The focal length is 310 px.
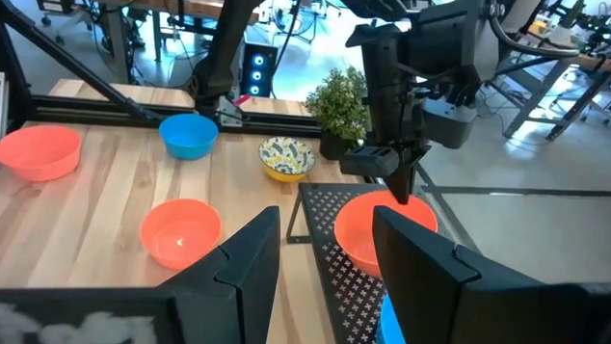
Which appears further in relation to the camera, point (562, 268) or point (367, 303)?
point (562, 268)

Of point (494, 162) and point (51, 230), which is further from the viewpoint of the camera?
point (494, 162)

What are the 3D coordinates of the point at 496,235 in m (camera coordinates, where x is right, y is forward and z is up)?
(1.264, 2.067, -0.421)

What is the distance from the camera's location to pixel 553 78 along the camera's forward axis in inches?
115.57

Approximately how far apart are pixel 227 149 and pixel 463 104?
51.7 centimetres

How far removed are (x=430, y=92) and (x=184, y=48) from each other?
302.5cm

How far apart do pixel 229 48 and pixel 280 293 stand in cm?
44.3

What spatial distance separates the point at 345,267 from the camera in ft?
1.27

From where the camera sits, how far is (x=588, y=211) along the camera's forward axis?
2508mm

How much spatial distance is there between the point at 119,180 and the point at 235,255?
61.0 cm

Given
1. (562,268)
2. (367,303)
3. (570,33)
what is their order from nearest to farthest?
1. (367,303)
2. (562,268)
3. (570,33)

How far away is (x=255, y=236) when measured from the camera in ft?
0.26

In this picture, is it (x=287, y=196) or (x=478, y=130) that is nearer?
(x=287, y=196)

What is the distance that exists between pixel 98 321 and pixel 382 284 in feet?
1.26

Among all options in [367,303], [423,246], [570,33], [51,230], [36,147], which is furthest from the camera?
[570,33]

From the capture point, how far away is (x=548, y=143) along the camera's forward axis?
3.32 metres

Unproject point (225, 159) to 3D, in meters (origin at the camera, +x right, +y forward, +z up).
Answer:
(-0.175, 0.691, 0.028)

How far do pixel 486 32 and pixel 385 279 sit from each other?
278 mm

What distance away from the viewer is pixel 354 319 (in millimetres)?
340

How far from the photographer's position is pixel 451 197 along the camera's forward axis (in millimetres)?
2270

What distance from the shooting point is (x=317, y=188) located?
482 mm

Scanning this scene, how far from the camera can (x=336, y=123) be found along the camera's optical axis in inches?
25.56

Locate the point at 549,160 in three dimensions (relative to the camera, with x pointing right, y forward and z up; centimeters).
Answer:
(237.0, 302.4, 11.2)
